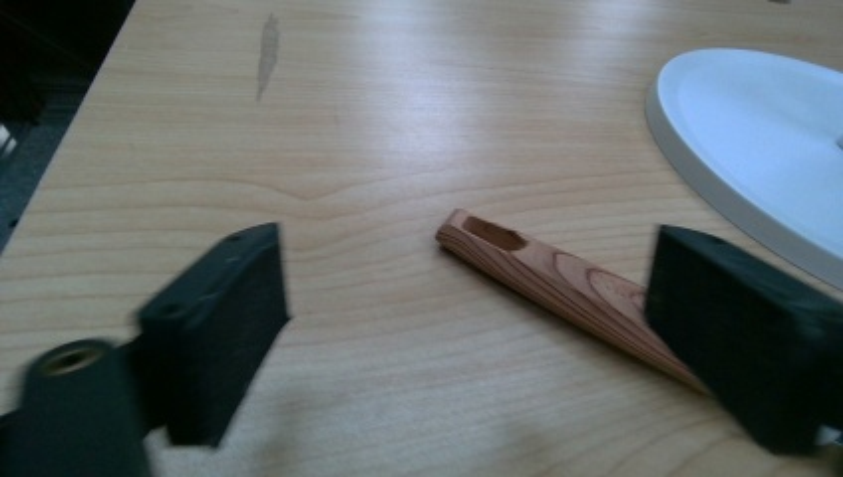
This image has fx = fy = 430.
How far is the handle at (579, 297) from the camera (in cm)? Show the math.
True size ≈ 2.0 cm
Edge pixels: (568, 319), (596, 266)
Size in the image = sqrt((596 - 568)^2 + (319 - 266)^2) = 60 px
Depth = focal length * true size / size in the image = 430 * 2.0 / 60 = 14.3 cm
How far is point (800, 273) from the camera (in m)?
0.173
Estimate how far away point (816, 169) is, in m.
0.213
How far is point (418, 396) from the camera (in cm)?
12.3
